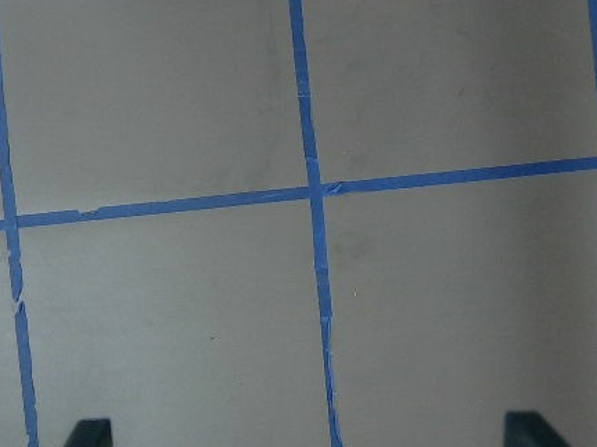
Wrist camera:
The camera is separated from point (215,46) by 49.7 cm.
The distance separating point (579,417) and point (111,2) is roughly 49.6 cm.
Taking depth into account, point (468,44) and point (215,46) are 19.9 cm apart.
A string stretched from point (251,11) to point (453,194) would measure 21.5 cm.
